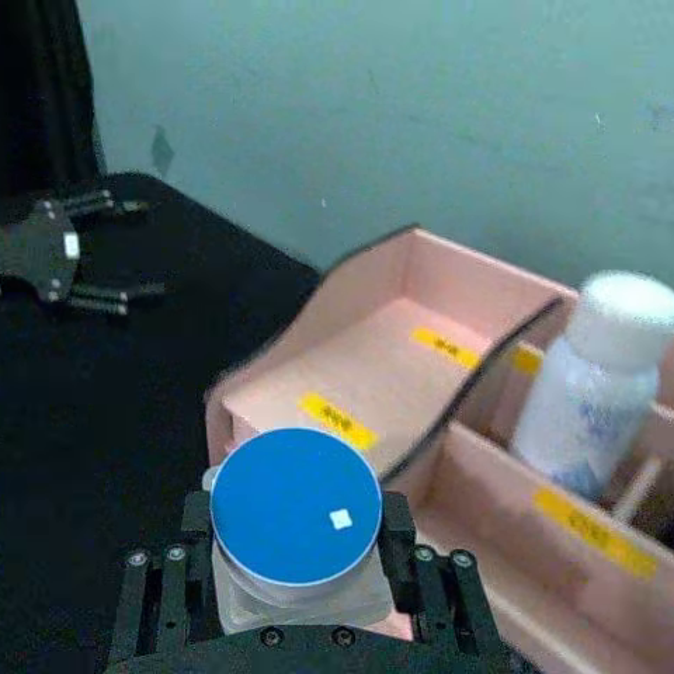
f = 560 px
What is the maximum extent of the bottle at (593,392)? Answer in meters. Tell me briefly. In the real world, the longest dimension of the bottle at (593,392) is about 0.094 meters.
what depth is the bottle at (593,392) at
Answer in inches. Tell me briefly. The estimated depth of the bottle at (593,392) from the camera is 8.6 inches.
